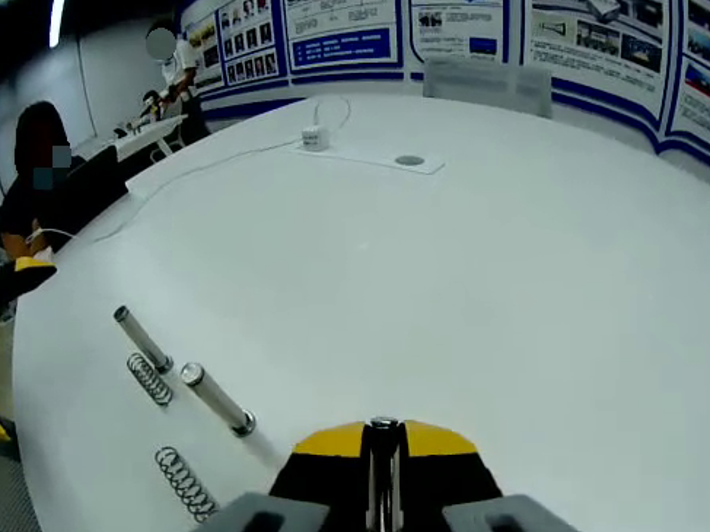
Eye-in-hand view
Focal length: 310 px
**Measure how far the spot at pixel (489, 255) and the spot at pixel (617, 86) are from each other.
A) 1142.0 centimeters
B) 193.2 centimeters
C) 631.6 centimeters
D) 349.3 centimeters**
B

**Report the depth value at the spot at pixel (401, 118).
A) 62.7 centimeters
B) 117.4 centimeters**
A

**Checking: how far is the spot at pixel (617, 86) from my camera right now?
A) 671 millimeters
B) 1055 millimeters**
B

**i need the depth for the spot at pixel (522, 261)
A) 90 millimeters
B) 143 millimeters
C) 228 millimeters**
C

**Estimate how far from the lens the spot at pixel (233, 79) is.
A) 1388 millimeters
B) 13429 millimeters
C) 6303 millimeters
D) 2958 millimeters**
D

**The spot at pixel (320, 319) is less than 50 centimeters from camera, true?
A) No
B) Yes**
B

